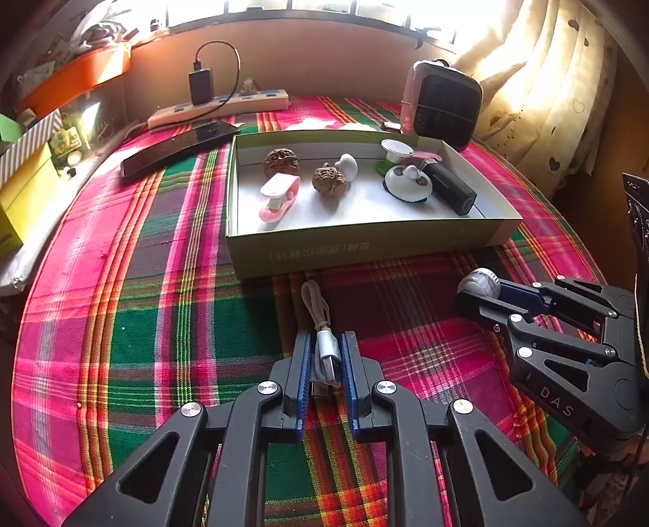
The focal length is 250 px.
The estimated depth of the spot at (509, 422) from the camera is 10 cm.
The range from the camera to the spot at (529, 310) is 12 cm.
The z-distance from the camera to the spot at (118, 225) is 17 cm.
